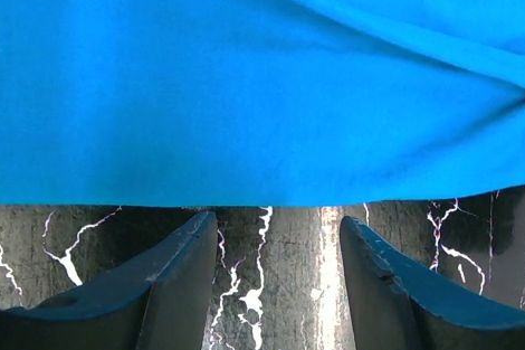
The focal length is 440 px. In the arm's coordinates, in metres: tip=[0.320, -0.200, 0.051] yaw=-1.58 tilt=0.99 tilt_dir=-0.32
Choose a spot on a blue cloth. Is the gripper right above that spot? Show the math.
Blue cloth: at (134, 53)
Spot straight below the gripper: (239, 223)
Offset right in the image ≈ -0.046 m
Offset up in the image ≈ 0.066 m
Image right, in the arm's axes = (cos(yaw), sin(yaw)) = (cos(-1.58), sin(-1.58)) = (-0.009, -1.000)
Image up, in the arm's axes = (-sin(yaw), cos(yaw)) = (1.000, -0.009)
Move = offset right * image right + offset up * image up = -0.046 * (-0.009, -1.000) + 0.066 * (1.000, -0.009) = (0.066, 0.045) m
Goal = tip + move = (0.320, -0.200) + (0.066, 0.045) = (0.386, -0.155) m
Length of the move = sqrt(0.066^2 + 0.045^2) = 0.080 m
Lined up (within 0.02 m)? 0.080 >= 0.02, so no
